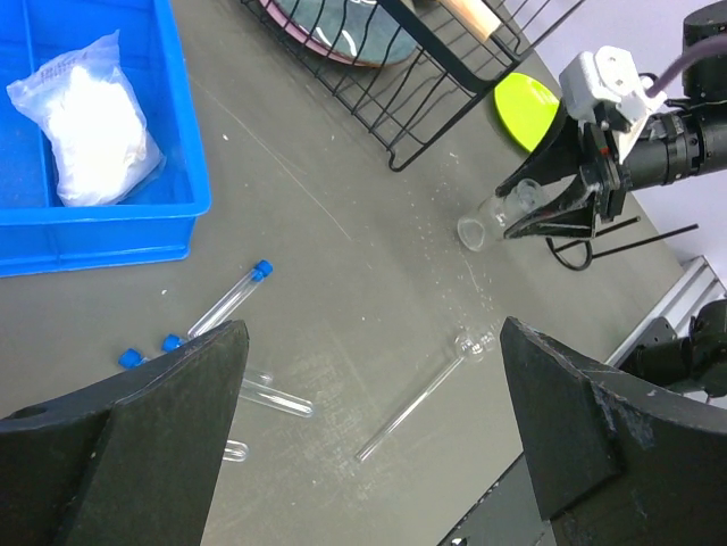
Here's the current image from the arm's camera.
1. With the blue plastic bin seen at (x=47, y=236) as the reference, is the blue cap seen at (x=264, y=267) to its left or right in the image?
right
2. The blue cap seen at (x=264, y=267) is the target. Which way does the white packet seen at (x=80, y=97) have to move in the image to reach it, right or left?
right
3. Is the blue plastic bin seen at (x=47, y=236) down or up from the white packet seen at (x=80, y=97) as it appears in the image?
down
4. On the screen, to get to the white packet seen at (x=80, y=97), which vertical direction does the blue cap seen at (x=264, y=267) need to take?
up
